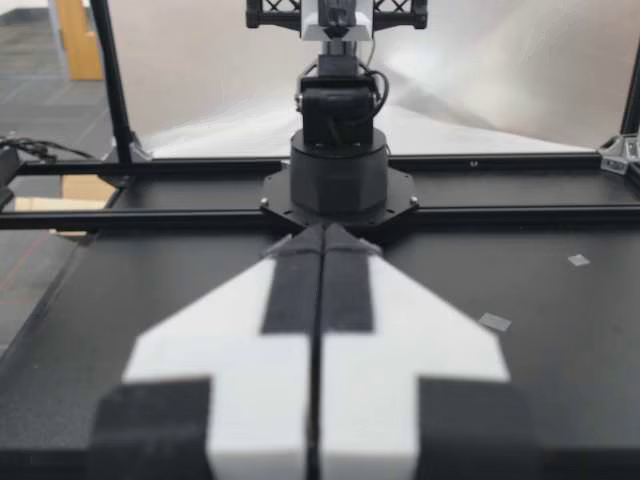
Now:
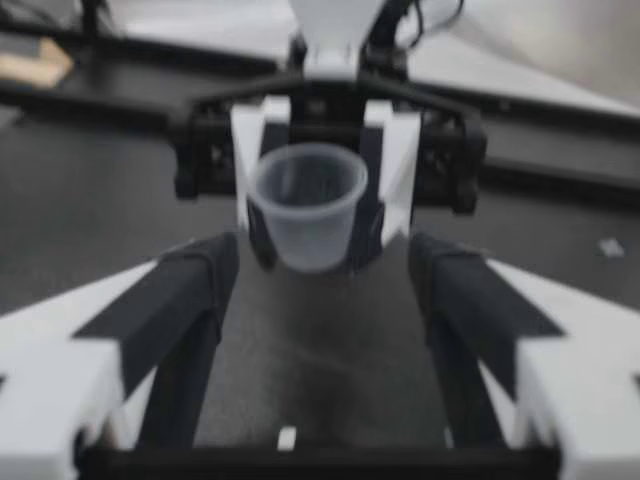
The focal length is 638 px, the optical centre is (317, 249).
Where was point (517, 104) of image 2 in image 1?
[485, 161]
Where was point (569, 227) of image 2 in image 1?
[541, 250]
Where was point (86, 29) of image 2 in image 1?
[121, 159]
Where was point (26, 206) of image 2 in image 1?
[108, 301]
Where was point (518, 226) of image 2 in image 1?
[499, 255]
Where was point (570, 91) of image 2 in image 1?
[528, 143]
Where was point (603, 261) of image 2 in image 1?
[570, 273]
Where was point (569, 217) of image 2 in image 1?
[540, 242]
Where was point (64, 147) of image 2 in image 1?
[126, 253]
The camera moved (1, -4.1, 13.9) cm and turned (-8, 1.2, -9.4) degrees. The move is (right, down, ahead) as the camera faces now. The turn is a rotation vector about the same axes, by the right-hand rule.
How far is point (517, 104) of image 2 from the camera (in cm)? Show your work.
In image 1: (485, 161)
Lens distortion: small
Without the rotation = (485, 161) rotated by (8, -1.2, 9.4) degrees = (495, 98)
Parallax in x = 495 - 517 = -22 px
Pixels from centre = 495 - 317 = 178 px
Depth = (focal length · move right - pixels from centre · move ahead) / parallax = (638 · 1 - 178 · 13.9) / (-22) = (638 - 2474.2) / (-22) = -1836.2 / (-22) = 83.5 cm
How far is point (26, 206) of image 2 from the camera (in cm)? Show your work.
In image 1: (108, 301)
Lens distortion: small
Without the rotation = (108, 301) rotated by (8, -1.2, 9.4) degrees = (94, 176)
Parallax in x = 94 - 26 = 68 px
Pixels from centre = 94 - 317 = -223 px
Depth = (focal length · move right - pixels from centre · move ahead) / parallax = (638 · 1 - (-223) · 13.9) / 68 = (638 - (-3099.7)) / 68 = 3737.7 / 68 = 55.0 cm
